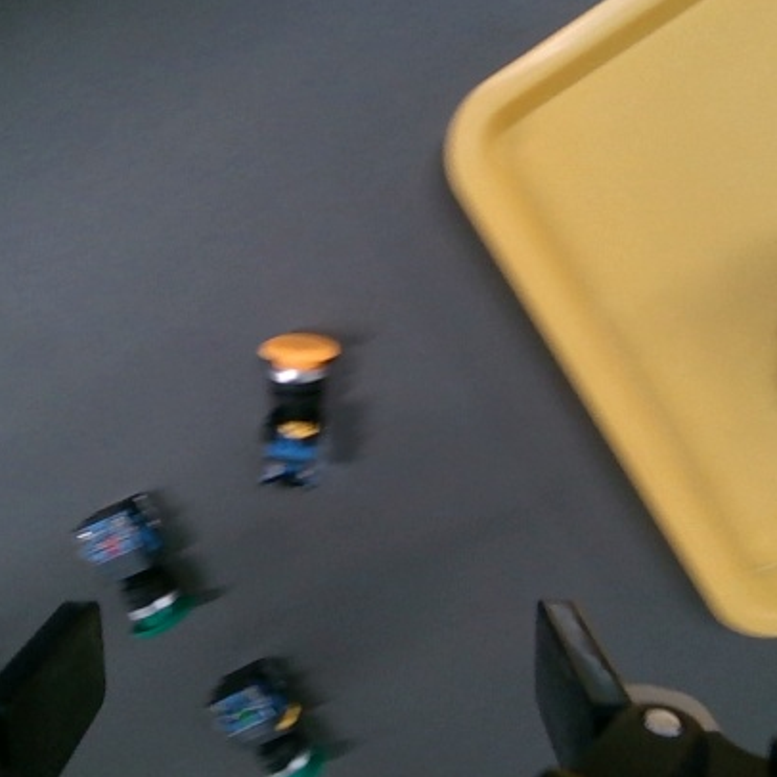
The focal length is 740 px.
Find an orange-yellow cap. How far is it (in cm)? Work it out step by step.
Pixel: (299, 349)
Edges: (259, 352), (339, 352)
Span in the image = 339 - 259 = 80 px
Physical span ≈ 4.3 cm
Depth = focal length · physical span / span in the image = 740 · 4.3 / 80 = 39.8 cm
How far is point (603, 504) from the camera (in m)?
0.42
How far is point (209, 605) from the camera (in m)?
0.46
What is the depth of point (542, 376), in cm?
40.3
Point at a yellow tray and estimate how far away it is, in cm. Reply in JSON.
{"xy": [758, 100], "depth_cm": 35.5}
